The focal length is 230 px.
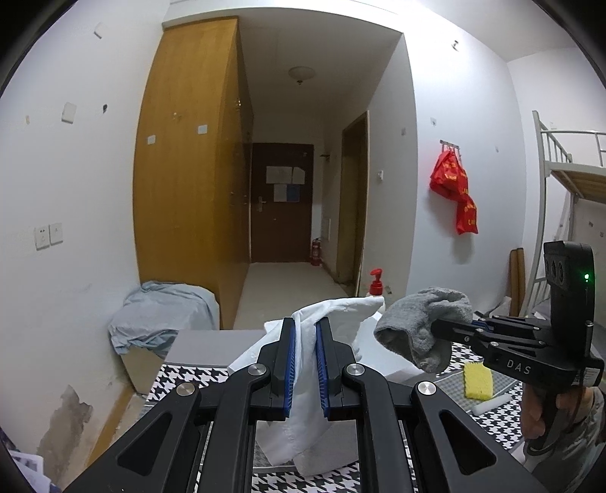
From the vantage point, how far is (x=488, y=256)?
62.64 inches

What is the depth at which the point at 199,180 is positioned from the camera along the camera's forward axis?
122.7cm

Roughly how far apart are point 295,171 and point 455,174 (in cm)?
289.4

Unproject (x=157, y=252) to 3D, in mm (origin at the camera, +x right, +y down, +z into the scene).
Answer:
(-955, -73, 1296)

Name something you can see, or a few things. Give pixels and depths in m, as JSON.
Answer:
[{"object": "houndstooth table", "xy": [189, 376], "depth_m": 0.390}, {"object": "white cloth", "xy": [303, 364], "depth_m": 0.108}]

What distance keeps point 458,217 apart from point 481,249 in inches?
17.91

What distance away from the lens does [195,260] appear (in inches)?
53.29

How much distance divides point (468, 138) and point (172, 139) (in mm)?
2110

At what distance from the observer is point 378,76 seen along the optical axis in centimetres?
156.3

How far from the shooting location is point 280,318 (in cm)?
218.7

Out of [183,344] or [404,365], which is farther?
[183,344]

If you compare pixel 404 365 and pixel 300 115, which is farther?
pixel 300 115

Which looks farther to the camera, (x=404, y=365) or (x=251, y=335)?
(x=251, y=335)

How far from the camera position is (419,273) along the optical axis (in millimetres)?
1499

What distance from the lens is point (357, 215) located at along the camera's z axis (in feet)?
8.837

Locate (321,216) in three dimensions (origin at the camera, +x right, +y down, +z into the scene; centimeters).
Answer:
(28.3, -80.3, 391.2)

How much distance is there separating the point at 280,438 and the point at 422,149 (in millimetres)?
1653

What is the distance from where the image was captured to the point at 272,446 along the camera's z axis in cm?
10.2
